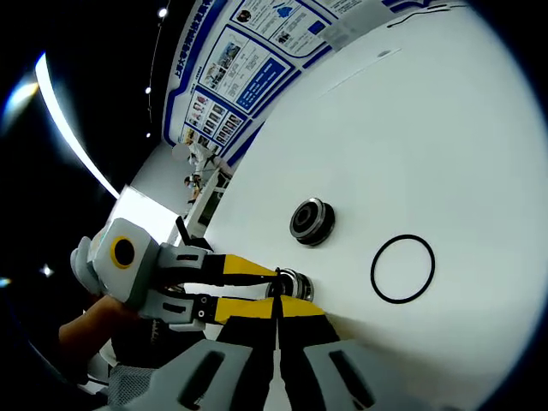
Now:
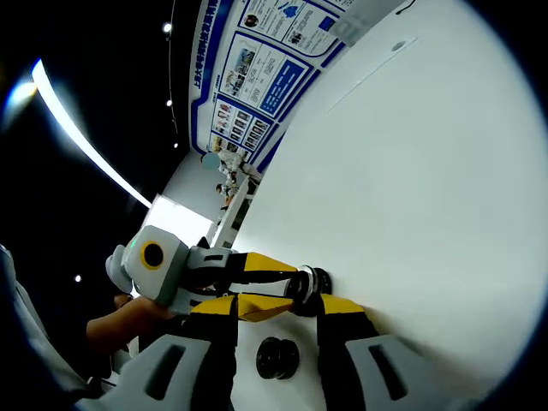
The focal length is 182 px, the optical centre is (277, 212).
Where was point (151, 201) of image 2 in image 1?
[120, 192]
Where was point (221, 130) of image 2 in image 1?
[194, 122]
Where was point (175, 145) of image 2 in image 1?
[148, 134]
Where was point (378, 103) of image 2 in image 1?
[361, 93]
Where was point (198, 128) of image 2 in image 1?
[172, 119]
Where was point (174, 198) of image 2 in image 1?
[141, 189]
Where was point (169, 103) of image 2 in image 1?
[147, 90]
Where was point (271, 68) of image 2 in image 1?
[253, 64]
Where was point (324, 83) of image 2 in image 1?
[304, 83]
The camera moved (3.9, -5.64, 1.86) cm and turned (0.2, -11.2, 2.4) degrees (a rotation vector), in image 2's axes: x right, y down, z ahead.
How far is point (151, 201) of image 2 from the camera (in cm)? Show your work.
Same point in image 1: (120, 192)
Lens distortion: too large to triangulate
Estimated depth ≈ 355.1 cm
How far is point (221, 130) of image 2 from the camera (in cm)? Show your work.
Same point in image 1: (194, 122)
Lens distortion: too large to triangulate
Estimated depth ≈ 312.7 cm
